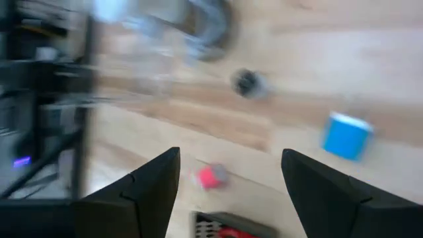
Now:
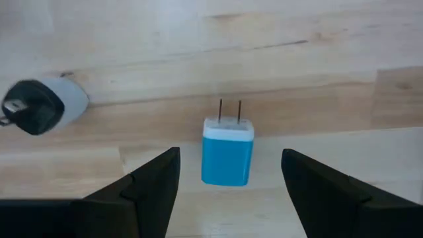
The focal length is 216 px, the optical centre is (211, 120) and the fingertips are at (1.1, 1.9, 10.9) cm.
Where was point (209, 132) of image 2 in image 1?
[335, 113]
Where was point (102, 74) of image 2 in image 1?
[282, 76]
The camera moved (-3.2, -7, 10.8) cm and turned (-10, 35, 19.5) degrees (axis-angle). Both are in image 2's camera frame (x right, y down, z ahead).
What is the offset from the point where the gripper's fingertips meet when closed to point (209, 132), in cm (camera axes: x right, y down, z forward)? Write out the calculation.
Same point in image 1: (335, 113)
Lens distortion: small
Without the rotation = (335, 113) rotated by (10, -35, -19.5) degrees = (180, 62)
Parallax in y = 62 - 132 = -70 px
Pixels from centre = 62 - 120 = -58 px
Depth = (focal length * move down - pixels from centre * move ahead) / parallax = (216 * (-7) - (-58) * 10.8) / (-70) = (-1512 - (-626.4)) / (-70) = -885.6 / (-70) = 12.7 cm
Right of the camera = (x - centre x) * depth / focal length = (209 - 211) * 12.7 / 216 = -0.1 cm
Down from the camera = (y - centre y) * depth / focal length = (132 - 120) * 12.7 / 216 = 0.7 cm
Offset = (right, down, depth) - fingertips = (-0.1, 0.7, 12.7) - (1.1, 1.9, 10.9) = (-1.2, -1.2, 1.8) cm
Would the fingertips close on that exact spot? no
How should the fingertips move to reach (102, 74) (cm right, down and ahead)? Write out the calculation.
Same point in image 1: (282, 76)
Lens distortion: small
Without the rotation = (282, 76) rotated by (10, -35, -19.5) degrees = (120, 34)
Parallax in y = 34 - 74 = -40 px
Pixels from centre = 34 - 120 = -86 px
Depth = (focal length * move down - pixels from centre * move ahead) / parallax = (216 * (-7) - (-86) * 10.8) / (-40) = (-1512 - (-928.8)) / (-40) = -583.2 / (-40) = 14.6 cm
Right of the camera = (x - centre x) * depth / focal length = (102 - 211) * 14.6 / 216 = -7.4 cm
Down from the camera = (y - centre y) * depth / focal length = (74 - 120) * 14.6 / 216 = -3.1 cm
Offset = (right, down, depth) - fingertips = (-7.4, -3.1, 14.6) - (1.1, 1.9, 10.9) = (-8.5, -5.0, 3.7) cm
Would the fingertips close on that exact spot? no
